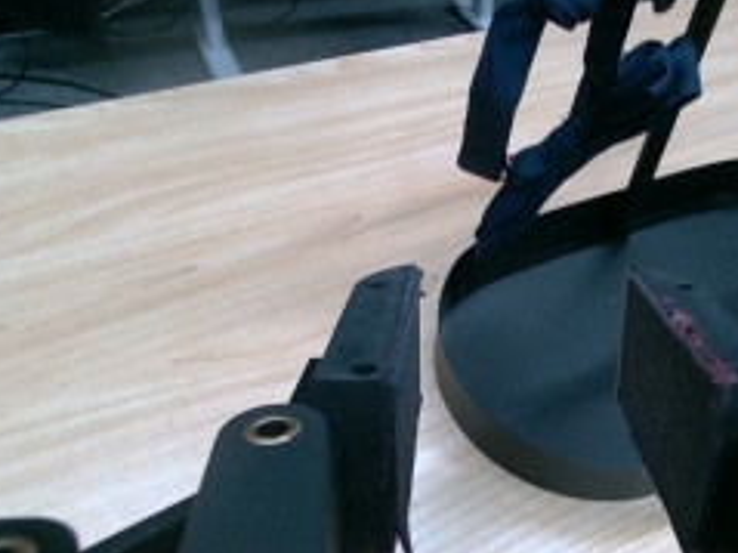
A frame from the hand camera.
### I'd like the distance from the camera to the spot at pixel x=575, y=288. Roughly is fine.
361 mm

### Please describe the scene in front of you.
My two dark gripper fingers reach in over a pale wood-grain tabletop. Beyond them is a round, dark tray-like base with a raised rim and thin uprights, with dark blue fabric tied or draped around them. Past the far edge of the table, a dark floor with some cables and a light-coloured leg can be seen.

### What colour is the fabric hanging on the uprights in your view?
Dark blue

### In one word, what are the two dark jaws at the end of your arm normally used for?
Gripping

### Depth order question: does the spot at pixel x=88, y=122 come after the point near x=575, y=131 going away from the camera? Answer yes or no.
yes

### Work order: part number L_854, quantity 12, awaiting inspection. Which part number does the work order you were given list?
L_854

